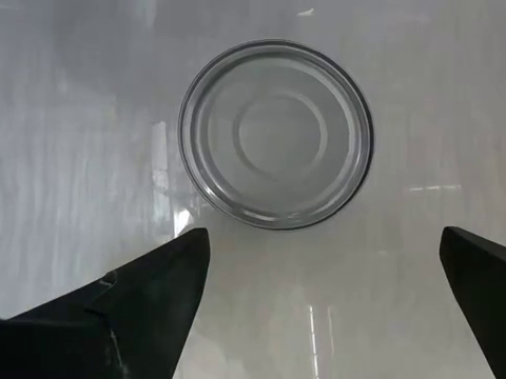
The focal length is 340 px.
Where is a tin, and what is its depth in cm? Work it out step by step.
Pixel: (276, 131)
Edges: (179, 134), (372, 134)
Size in the image = 372 − 179 = 193 px
Real size ≈ 10.7 cm
Depth = focal length × real size ÷ size in the image = 340 × 10.7 ÷ 193 = 18.8 cm
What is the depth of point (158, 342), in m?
0.075
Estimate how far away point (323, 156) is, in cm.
19.3
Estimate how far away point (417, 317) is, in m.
0.193
